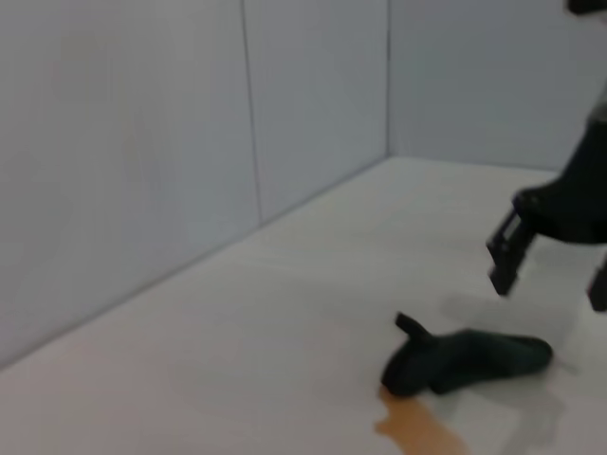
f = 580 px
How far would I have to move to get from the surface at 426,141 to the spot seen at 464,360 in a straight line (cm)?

63.1 centimetres

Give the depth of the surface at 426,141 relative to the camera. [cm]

101.3 centimetres

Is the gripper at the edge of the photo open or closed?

It appears to be open.

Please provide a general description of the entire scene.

The blurry photo shows a pale, largely bare surface bordered by light grey panels. A dark, irregularly shaped object lies on the surface beside a flat orange-tan patch. Dark parts that appear to belong to a gripper enter from the right edge.

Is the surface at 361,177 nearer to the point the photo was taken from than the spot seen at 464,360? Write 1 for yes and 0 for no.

0

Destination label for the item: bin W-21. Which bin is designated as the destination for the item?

The designated destination is bin W-21.

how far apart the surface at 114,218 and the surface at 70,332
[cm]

11.7 centimetres

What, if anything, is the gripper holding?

The gripper does not appear to be holding anything.

